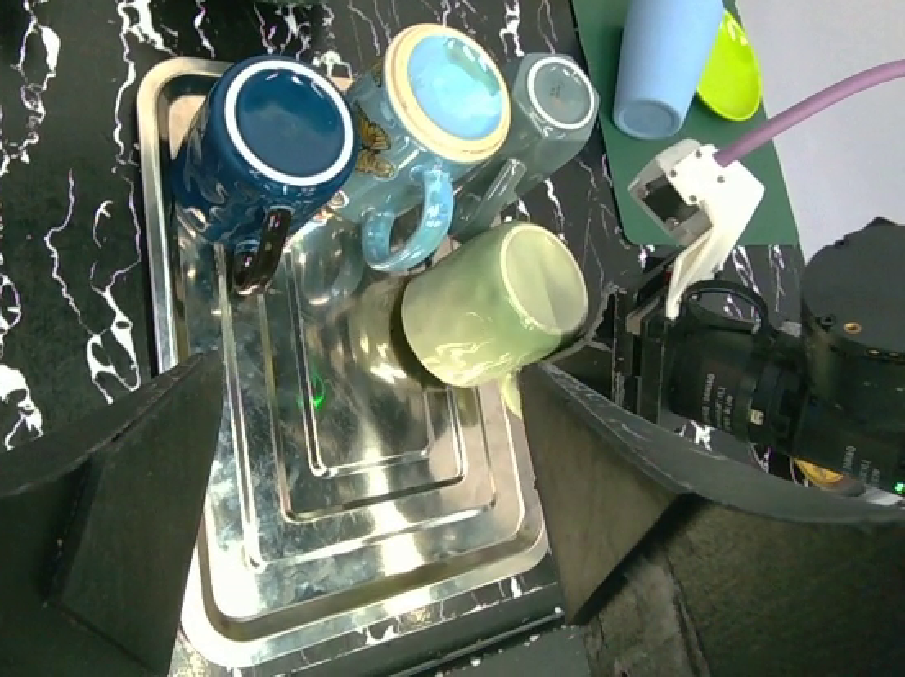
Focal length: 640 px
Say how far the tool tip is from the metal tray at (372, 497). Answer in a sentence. Measured from the fingertips, the metal tray at (372, 497) is 268 mm away.
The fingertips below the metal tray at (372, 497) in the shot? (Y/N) N.
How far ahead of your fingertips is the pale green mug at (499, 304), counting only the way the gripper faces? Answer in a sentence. The along-axis distance from the fingertips to the pale green mug at (499, 304) works out to 145 mm.
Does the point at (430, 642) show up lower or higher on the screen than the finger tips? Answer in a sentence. The point at (430, 642) is lower in the shot.
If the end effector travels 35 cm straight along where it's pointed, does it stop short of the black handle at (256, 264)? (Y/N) N
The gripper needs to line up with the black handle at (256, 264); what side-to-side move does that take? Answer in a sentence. The lateral offset of the black handle at (256, 264) from the gripper fingertips is 68 mm to the left.
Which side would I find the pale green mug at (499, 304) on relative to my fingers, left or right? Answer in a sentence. The pale green mug at (499, 304) is positioned to the gripper's right.
